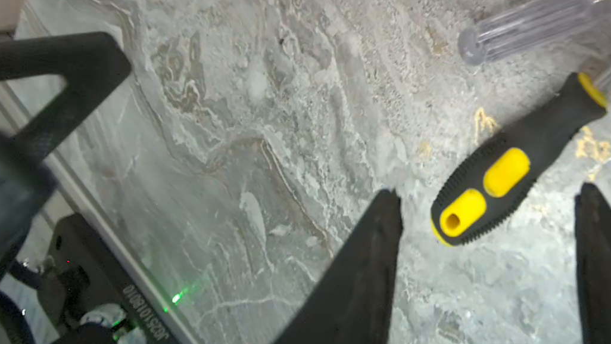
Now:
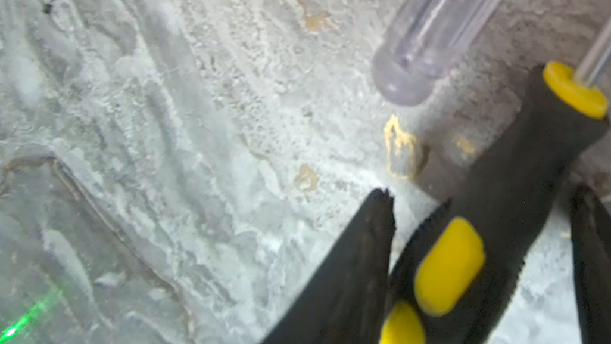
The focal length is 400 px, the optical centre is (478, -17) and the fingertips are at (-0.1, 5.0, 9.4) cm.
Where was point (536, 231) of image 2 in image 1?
[555, 158]
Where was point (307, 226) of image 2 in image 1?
[421, 184]
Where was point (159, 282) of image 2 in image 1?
[315, 231]
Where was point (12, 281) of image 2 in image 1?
[209, 234]
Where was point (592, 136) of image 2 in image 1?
[599, 115]
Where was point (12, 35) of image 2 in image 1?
[254, 58]
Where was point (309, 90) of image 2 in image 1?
[431, 90]
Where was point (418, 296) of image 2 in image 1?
[486, 186]
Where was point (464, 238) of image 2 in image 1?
[518, 158]
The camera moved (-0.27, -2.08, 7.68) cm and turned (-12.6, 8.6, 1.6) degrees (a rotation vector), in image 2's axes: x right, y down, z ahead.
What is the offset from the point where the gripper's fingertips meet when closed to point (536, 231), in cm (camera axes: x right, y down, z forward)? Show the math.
Match in image 1: (555, 158)
Lens distortion: small
With the camera's turn undone = (555, 158) rotated by (12.6, -8.6, -1.6) degrees = (494, 58)
Parallax in y = 58 − 231 = -173 px
Pixels from centre = 58 − (-17) = 75 px
Depth = (focal length × move down − pixels from centre × move ahead) ÷ parallax = (400 × (-2.08) − 75 × 7.68) ÷ (-173) = (-832 − 576) ÷ (-173) = -1408 ÷ (-173) = 8.1 cm
Right of the camera ≈ 1.2 cm
Down from the camera ≈ 4.7 cm
From the fingertips = (right, down, depth) − fingertips = (1.2, 4.7, 8.1) − (-0.1, 5.0, 9.4) = (1.3, -0.3, -1.3) cm
Is that point where the fingertips would close? yes
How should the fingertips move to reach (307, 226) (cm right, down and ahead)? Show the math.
Match in image 1: (421, 184)
Lens distortion: small
With the camera's turn undone = (421, 184) rotated by (12.6, -8.6, -1.6) degrees = (369, 90)
Parallax in y = 90 − 226 = -136 px
Pixels from centre = 90 − (-17) = 107 px
Depth = (focal length × move down − pixels from centre × move ahead) ÷ parallax = (400 × (-2.08) − 107 × 7.68) ÷ (-136) = (-832 − 821.76) ÷ (-136) = -1653.76 ÷ (-136) = 12.2 cm
Right of the camera ≈ -5.2 cm
Down from the camera ≈ 7.0 cm
From the fingertips = (right, down, depth) − fingertips = (-5.2, 7.0, 12.2) − (-0.1, 5.0, 9.4) = (-5.1, 2.0, 2.8) cm
Is that point where the fingertips would close? no
